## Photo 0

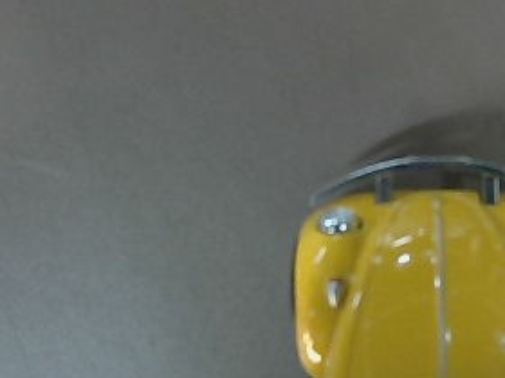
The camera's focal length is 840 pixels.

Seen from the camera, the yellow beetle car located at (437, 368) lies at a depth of 4.7 in.
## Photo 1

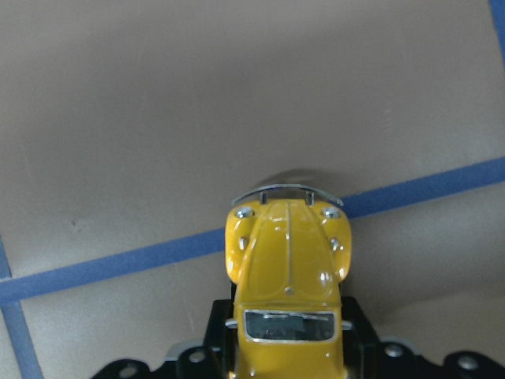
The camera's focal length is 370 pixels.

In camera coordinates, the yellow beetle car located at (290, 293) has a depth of 4.8 in.
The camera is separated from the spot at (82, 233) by 6.6 in.
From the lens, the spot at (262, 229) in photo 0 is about 6.3 in away.
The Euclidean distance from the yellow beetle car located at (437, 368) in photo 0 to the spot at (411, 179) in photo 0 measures 1.7 in.
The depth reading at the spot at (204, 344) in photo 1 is 4.7 in.
